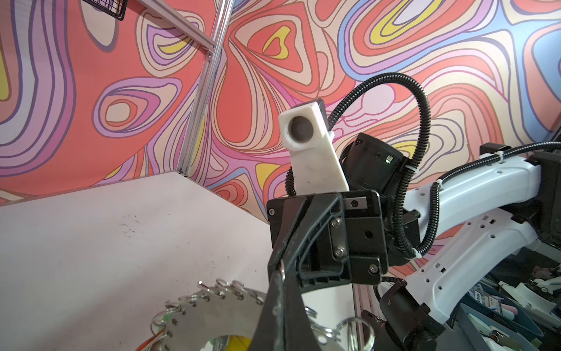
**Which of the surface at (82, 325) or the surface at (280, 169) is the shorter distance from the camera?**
surface at (82, 325)

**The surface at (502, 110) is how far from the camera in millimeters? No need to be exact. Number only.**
520

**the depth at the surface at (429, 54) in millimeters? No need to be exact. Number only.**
541

